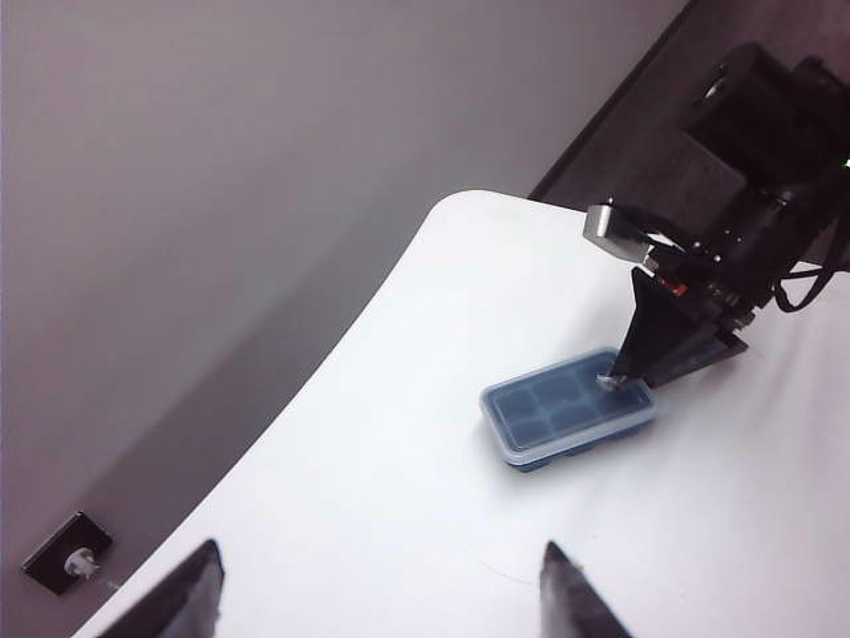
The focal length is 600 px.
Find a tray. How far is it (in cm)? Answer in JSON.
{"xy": [569, 420], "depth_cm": 42.7}
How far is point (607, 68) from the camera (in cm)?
190.7
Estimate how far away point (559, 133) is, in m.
1.739
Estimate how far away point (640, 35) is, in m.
2.093
